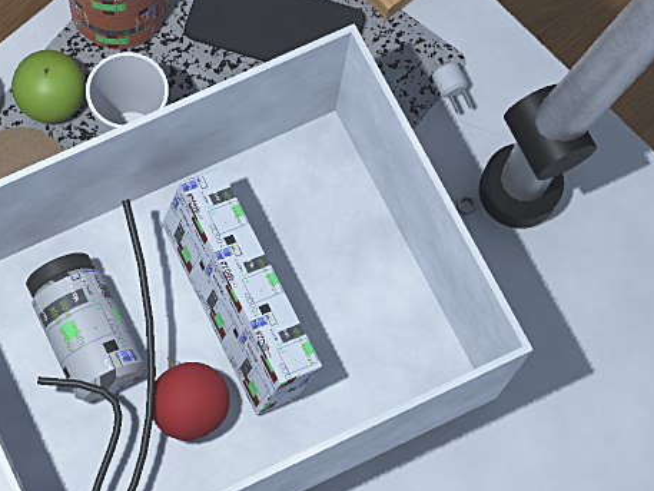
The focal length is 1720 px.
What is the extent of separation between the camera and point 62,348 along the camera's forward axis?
55.44 inches

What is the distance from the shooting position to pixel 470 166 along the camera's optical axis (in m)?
1.54

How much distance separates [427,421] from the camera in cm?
140.8

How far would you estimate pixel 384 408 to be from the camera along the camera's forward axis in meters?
1.47

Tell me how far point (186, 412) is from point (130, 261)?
168 mm

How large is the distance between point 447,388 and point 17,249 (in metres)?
0.41

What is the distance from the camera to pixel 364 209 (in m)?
1.52

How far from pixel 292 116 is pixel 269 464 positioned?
0.997ft

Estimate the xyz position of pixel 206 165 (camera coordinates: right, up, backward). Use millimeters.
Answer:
(-106, 71, -1514)

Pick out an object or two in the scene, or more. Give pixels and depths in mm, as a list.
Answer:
- box (239, 292): 1392 mm
- charger (451, 83): 1538 mm

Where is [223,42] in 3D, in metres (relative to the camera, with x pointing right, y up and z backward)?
(-0.093, 0.184, -1.552)

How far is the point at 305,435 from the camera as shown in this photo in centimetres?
145.3

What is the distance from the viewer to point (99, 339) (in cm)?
140.1

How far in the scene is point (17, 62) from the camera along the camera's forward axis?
5.066 ft
